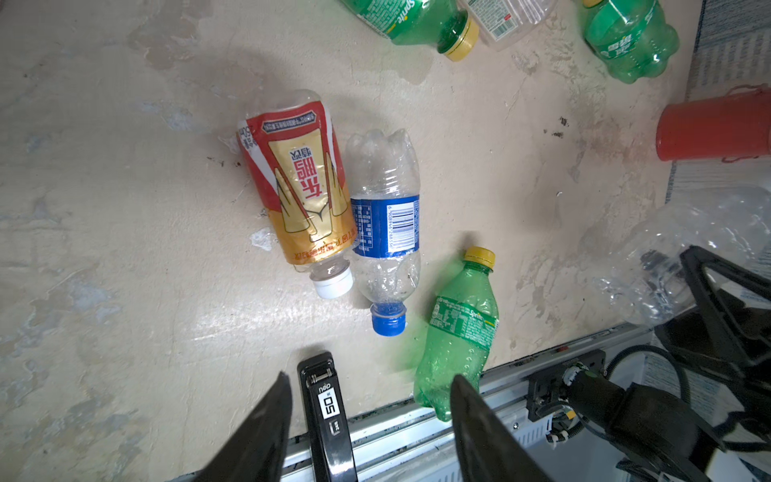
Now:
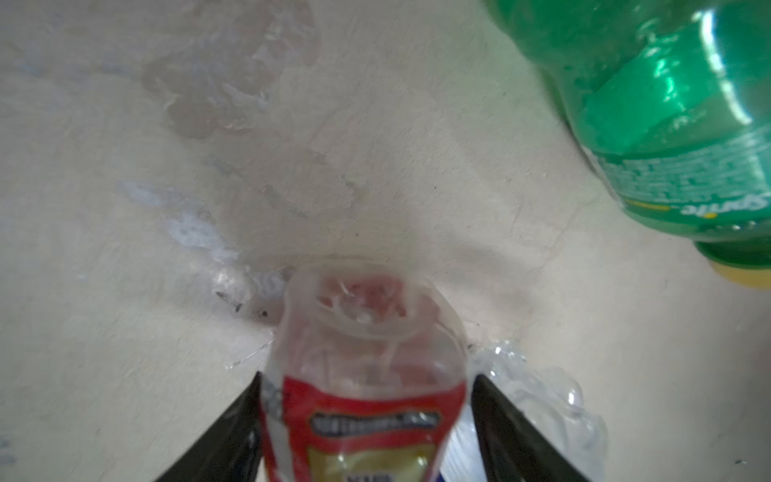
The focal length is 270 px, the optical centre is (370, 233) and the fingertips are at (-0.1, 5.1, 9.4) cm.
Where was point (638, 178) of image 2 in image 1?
[377, 15]
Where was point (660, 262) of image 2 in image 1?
[442, 76]
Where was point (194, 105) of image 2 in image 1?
[159, 51]
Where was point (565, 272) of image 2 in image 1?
[393, 96]
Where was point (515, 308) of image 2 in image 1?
[376, 124]
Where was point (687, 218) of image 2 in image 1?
[403, 25]
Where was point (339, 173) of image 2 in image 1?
[248, 69]
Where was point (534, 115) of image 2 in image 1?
[335, 13]
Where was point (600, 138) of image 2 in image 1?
[355, 4]
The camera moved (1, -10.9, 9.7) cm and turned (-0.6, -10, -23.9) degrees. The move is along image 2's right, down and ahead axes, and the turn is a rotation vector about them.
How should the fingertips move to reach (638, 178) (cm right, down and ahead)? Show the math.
Same point in image 1: (377, 15)
Lens distortion: small, but non-square pixels can throw off triangulation
Estimated depth ~ 8.6 cm
Right of the camera ~ 8.6 cm
Down from the camera ~ -1.6 cm
From the fingertips = (right, down, depth) - fingertips = (8.6, -1.6, 8.6) - (-0.1, 5.1, 9.4) = (8.7, -6.7, -0.8) cm
Between the fingers? no
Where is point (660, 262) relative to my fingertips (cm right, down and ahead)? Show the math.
Same point in image 1: (442, 76)
Lens distortion: small, but non-square pixels can throw off triangulation
Estimated depth ~ 14.4 cm
Right of the camera = (x - centre x) * depth / focal length = (660 - 370) * 14.4 / 270 = 15.5 cm
Down from the camera = (y - centre y) * depth / focal length = (262 - 233) * 14.4 / 270 = 1.5 cm
From the fingertips = (right, down, depth) - fingertips = (15.5, 1.5, 14.4) - (-0.1, 5.1, 9.4) = (15.6, -3.6, 5.0) cm
Between the fingers? no
